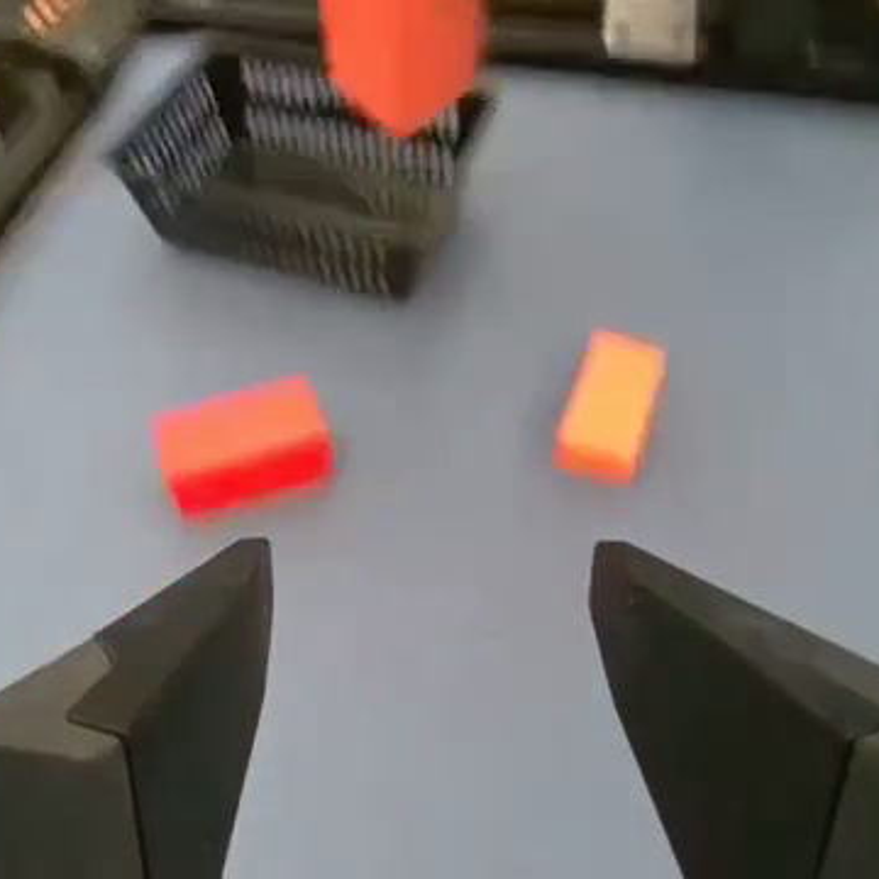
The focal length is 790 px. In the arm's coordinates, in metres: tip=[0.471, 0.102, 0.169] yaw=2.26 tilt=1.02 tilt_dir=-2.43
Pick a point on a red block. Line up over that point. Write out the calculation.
Red block: pixel (245, 448)
Going straight down, the gripper lands at: (417, 851)
Error right in the image ≈ -0.059 m
Error up in the image ≈ 0.129 m
Image right, in the arm's axes = (cos(yaw), sin(yaw)) = (cos(2.26), sin(2.26)) = (-0.636, 0.772)
Image up, in the arm's axes = (-sin(yaw), cos(yaw)) = (-0.772, -0.636)
Move = error right · image right + error up · image up = -0.059 · (-0.636, 0.772) + 0.129 · (-0.772, -0.636) = (-0.062, -0.128) m
New position = tip + move = (0.471, 0.102) + (-0.062, -0.128) = (0.409, -0.026) m
Length of the move = √((-0.062)² + (-0.128)²) = 0.142 m
Lined up before the move (within 0.02 m)? 0.142 ≥ 0.02, so no
